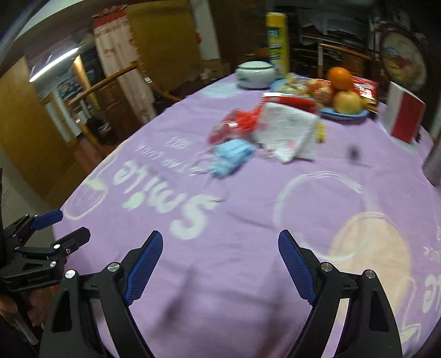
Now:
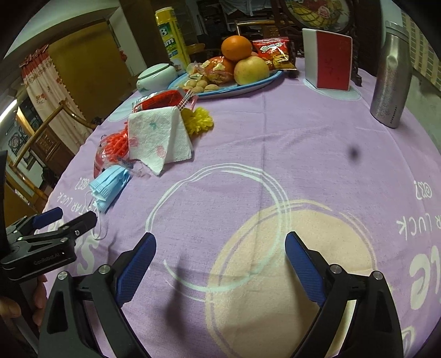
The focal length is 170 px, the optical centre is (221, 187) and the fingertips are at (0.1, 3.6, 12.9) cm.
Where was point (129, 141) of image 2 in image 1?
[256, 124]
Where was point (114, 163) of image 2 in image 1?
[241, 137]
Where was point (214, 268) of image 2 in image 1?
[334, 243]
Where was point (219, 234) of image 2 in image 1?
[337, 221]
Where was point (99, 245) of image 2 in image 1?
[214, 207]
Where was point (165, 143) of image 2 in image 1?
[298, 140]
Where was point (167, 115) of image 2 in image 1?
[308, 119]
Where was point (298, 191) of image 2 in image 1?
[379, 207]
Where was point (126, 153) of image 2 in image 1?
[249, 132]
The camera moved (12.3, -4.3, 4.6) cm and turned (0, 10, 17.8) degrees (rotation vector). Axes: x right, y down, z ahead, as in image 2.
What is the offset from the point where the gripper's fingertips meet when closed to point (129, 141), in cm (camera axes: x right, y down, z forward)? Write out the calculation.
In image 1: (256, 124)
Lens distortion: too large to triangulate
Depth by eye ≈ 23.1 cm
Right of the camera ≈ -14.5 cm
Down from the camera ≈ -7.2 cm
From the fingertips = (right, down, depth) - fingertips = (-14.5, -7.2, 23.1) - (0.1, 3.6, 12.9) = (-14.6, -10.8, 10.2) cm
Between the fingers? no
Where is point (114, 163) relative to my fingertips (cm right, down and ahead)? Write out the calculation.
In image 1: (241, 137)
Lens distortion: too large to triangulate
Depth by eye ≈ 21.9 cm
Right of the camera ≈ -16.3 cm
Down from the camera ≈ -3.6 cm
From the fingertips = (right, down, depth) - fingertips = (-16.3, -3.6, 21.9) - (0.1, 3.6, 12.9) = (-16.4, -7.2, 9.0) cm
Between the fingers? no
